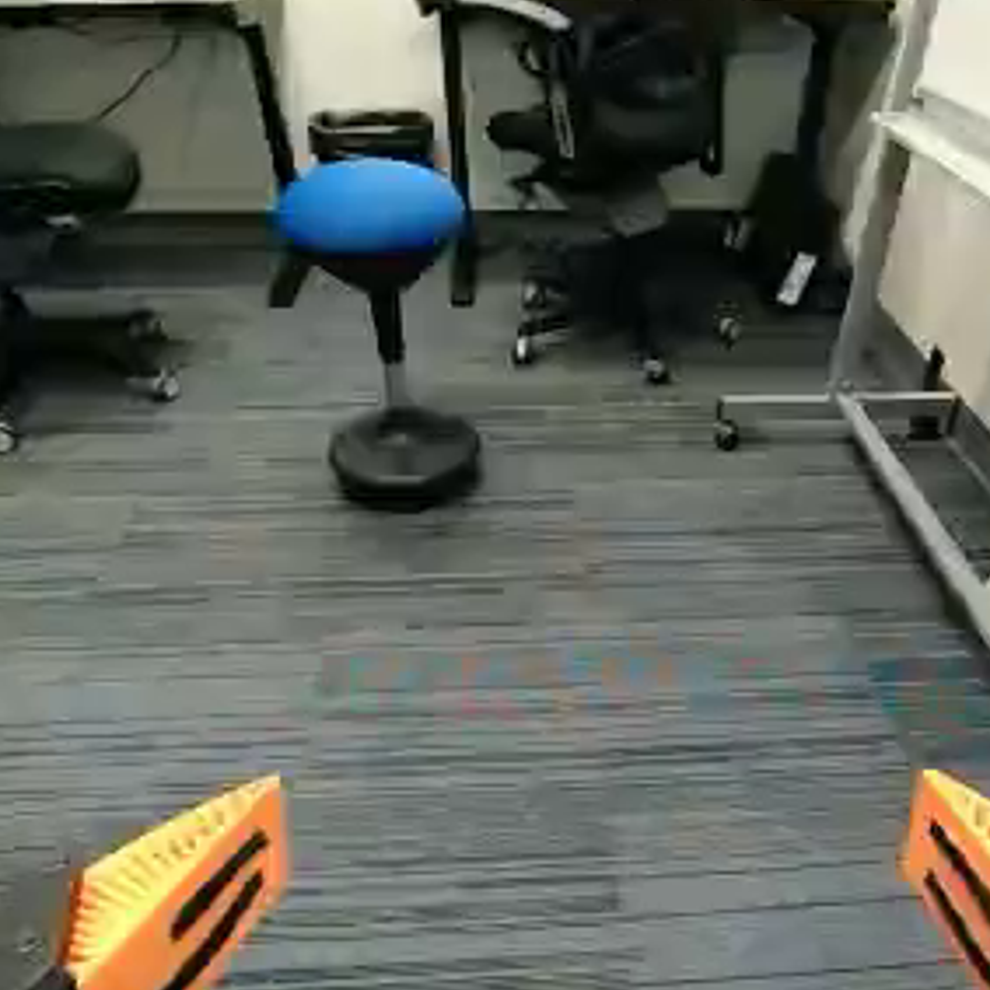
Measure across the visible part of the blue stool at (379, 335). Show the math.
True span: about 62.0 cm
Edges: (366, 158), (392, 507)
Span in pixels = sqrt((392 - 366)^2 + (507 - 158)^2) = 350 px
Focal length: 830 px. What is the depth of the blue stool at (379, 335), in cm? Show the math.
Distance = focal length * true span / span in pixels = 830 * 62.0 / 350 = 147.0 cm
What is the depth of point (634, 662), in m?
1.40
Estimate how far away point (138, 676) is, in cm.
136.3
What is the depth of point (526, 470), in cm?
185.0
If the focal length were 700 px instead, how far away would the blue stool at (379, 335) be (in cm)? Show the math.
Distance = focal length * true span / span in pixels = 700 * 62.0 / 350 = 124.0 cm
